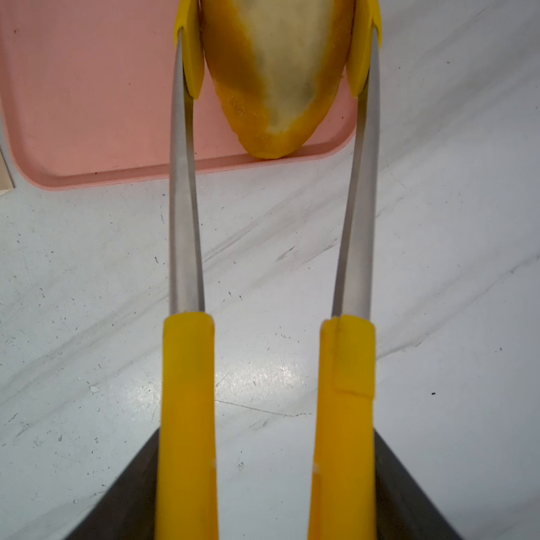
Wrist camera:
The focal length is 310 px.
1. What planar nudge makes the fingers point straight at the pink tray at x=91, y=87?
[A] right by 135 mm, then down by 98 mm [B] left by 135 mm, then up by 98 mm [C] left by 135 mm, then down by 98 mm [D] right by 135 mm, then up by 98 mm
B
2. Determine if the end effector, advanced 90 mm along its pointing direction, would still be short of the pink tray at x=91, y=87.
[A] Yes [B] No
A
